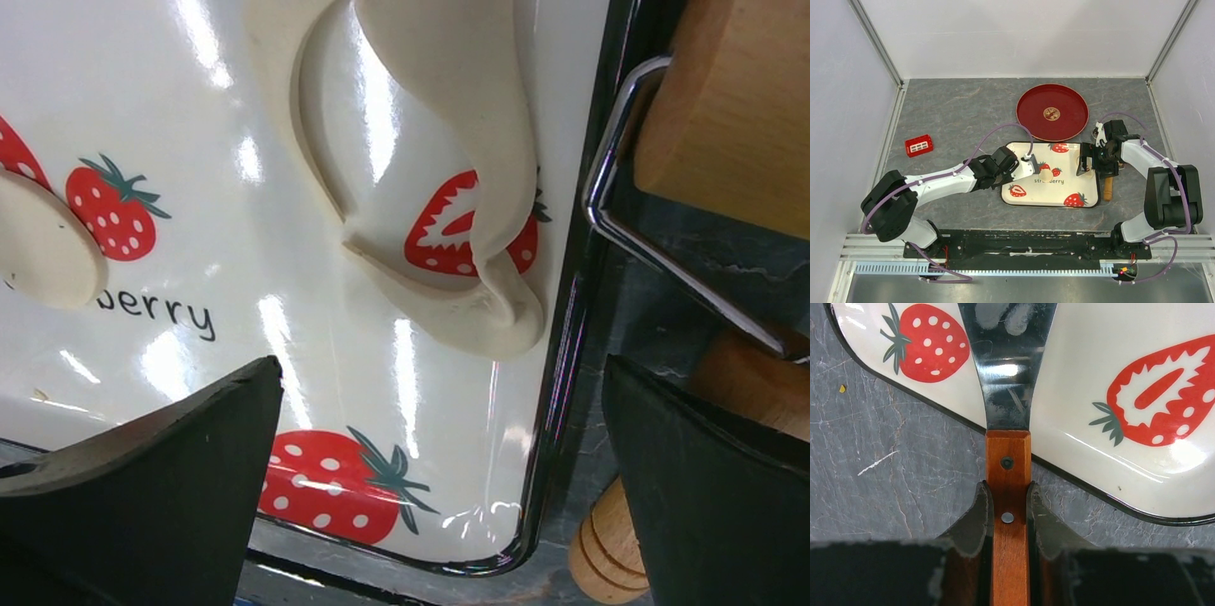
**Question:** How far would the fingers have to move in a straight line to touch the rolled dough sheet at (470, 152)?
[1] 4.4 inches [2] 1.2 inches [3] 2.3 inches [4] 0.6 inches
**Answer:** [3] 2.3 inches

